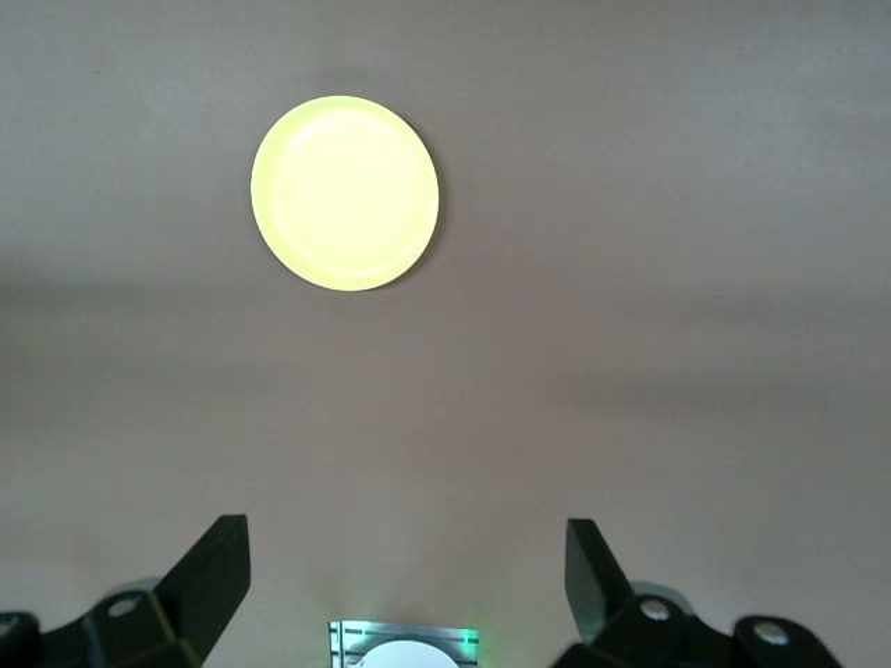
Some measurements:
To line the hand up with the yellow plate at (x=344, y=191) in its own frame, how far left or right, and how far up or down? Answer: 9.0 cm left / 16.0 cm up
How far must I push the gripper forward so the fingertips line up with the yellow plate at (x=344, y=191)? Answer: 39.5 cm
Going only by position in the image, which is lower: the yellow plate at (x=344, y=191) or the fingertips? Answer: the fingertips
